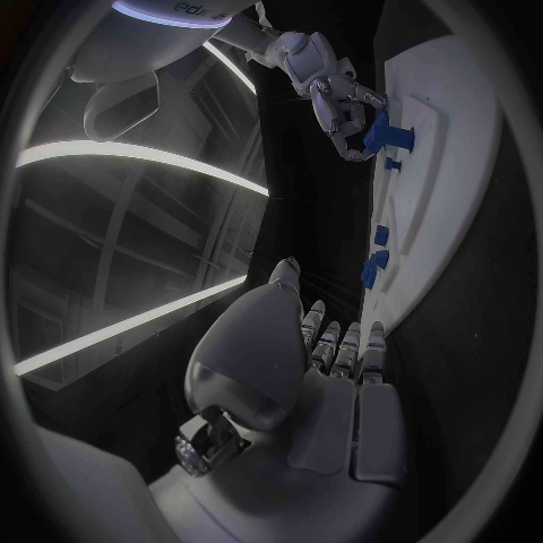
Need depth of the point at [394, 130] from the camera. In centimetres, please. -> 8.6
